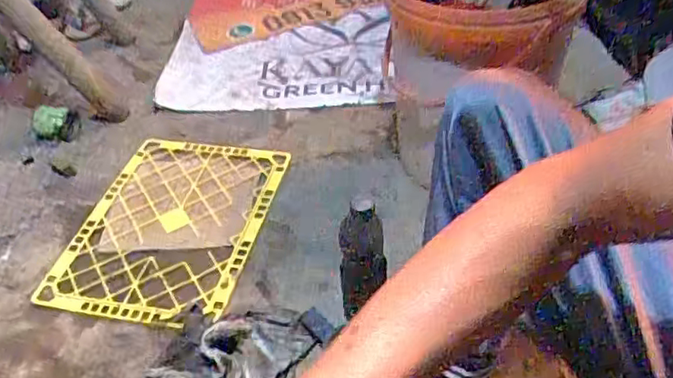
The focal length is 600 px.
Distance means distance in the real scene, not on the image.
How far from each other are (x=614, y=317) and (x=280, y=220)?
2.294ft

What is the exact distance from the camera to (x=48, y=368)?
2.938 ft

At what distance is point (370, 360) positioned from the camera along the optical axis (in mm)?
310

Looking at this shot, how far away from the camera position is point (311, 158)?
1.247 metres

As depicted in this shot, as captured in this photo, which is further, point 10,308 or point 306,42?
point 306,42

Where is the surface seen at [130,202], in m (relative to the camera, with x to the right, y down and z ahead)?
(-0.383, 0.025, 1.109)

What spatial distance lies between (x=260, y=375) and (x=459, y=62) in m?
0.582

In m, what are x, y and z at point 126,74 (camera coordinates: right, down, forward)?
(-0.475, -0.258, 1.351)

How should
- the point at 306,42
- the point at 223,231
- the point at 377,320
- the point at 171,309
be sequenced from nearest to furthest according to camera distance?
the point at 377,320 < the point at 171,309 < the point at 223,231 < the point at 306,42

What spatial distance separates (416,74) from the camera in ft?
3.815

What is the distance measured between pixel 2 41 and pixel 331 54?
2.411 feet

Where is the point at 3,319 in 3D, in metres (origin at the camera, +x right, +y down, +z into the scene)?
(-0.539, 0.211, 0.968)

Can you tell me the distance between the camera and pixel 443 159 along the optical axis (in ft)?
1.926

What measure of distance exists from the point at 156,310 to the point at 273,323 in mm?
189

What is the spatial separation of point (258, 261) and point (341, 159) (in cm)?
31.3

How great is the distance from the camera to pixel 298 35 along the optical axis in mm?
1479

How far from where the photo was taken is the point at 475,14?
90.0 cm

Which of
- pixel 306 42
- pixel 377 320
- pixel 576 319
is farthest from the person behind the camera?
pixel 306 42

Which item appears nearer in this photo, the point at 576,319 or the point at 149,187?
the point at 576,319

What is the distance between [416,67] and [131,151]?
63.3 cm

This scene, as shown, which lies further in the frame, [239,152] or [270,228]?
[239,152]

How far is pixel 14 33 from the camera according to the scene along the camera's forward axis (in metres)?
1.187

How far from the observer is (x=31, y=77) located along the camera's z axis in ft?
4.104
